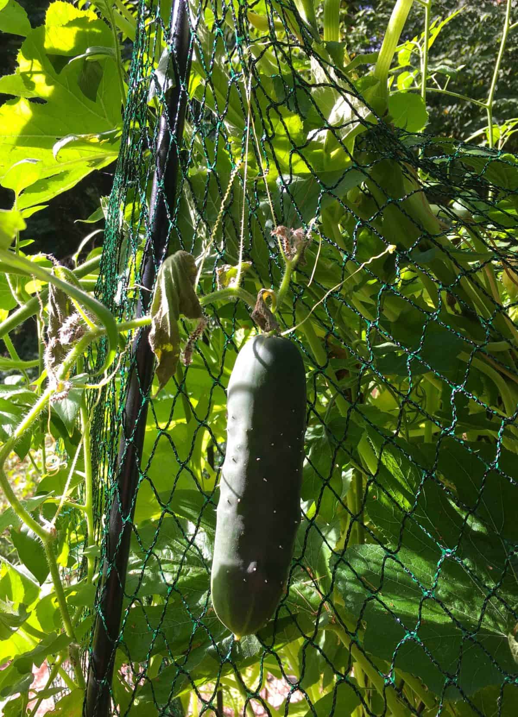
How long is it, the yellowing leaf at (171, 311)?
=> 9.5 cm end to end.
The length of the hanging cucumber at (258, 484) is what?
=> Probably 19.5 cm.
check: width of the yellowing leaf at (171, 311) < 2 cm?
=> No.
To pick up the hanging cucumber at (258, 484), how wide is it across?
=> Approximately 5.1 cm.
What's the length of the vector from the yellowing leaf at (171, 311) to the hanging cucumber at (258, 484)?
=> They're about 12.8 cm apart.
